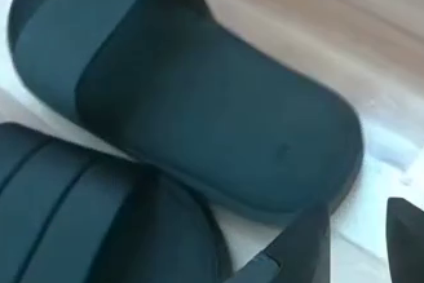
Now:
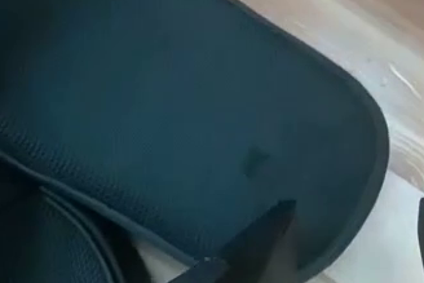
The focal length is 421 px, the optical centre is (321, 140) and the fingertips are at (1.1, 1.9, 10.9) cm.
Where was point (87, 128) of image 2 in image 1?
[182, 138]
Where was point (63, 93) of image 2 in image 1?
[167, 117]
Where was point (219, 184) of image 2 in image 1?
[263, 170]
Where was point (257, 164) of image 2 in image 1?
[284, 154]
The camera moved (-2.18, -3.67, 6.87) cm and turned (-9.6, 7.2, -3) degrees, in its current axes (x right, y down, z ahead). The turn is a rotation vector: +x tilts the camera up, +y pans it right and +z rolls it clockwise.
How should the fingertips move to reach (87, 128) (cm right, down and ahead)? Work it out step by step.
Match in image 1: (182, 138)
Lens distortion: small
Corrected for the turn = (182, 138) rotated by (9.6, -7.2, 3) degrees = (120, 55)
Disparity in y = 55 − 128 = -73 px
Pixels from centre = 55 − 140 = -85 px
Depth = (focal length × move down − pixels from centre × move ahead) ÷ disparity = (421 × (-3.67) − (-85) × 6.87) ÷ (-73) = (-1545.07 − (-583.95)) ÷ (-73) = -961.12 ÷ (-73) = 13.2 cm
Right of the camera = (x − centre x) × depth ÷ focal length = (87 − 321) × 13.2 ÷ 421 = -7.3 cm
Down from the camera = (y − centre y) × depth ÷ focal length = (128 − 140) × 13.2 ÷ 421 = -0.4 cm
Offset = (right, down, depth) − fingertips = (-7.3, -0.4, 13.2) − (1.1, 1.9, 10.9) = (-8.4, -2.3, 2.3) cm
Between the fingers? no
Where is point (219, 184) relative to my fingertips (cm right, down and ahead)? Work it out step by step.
Match in image 1: (263, 170)
Lens distortion: small
Corrected for the turn = (263, 170) rotated by (9.6, -7.2, 3) degrees = (208, 94)
Disparity in y = 94 − 184 = -90 px
Pixels from centre = 94 − 140 = -46 px
Depth = (focal length × move down − pixels from centre × move ahead) ÷ disparity = (421 × (-3.67) − (-46) × 6.87) ÷ (-90) = (-1545.07 − (-316.02)) ÷ (-90) = -1229.05 ÷ (-90) = 13.7 cm
Right of the camera = (x − centre x) × depth ÷ focal length = (219 − 321) × 13.7 ÷ 421 = -3.3 cm
Down from the camera = (y − centre y) × depth ÷ focal length = (184 − 140) × 13.7 ÷ 421 = 1.4 cm
Offset = (right, down, depth) − fingertips = (-3.3, 1.4, 13.7) − (1.1, 1.9, 10.9) = (-4.4, -0.5, 2.8) cm
Between the fingers? no
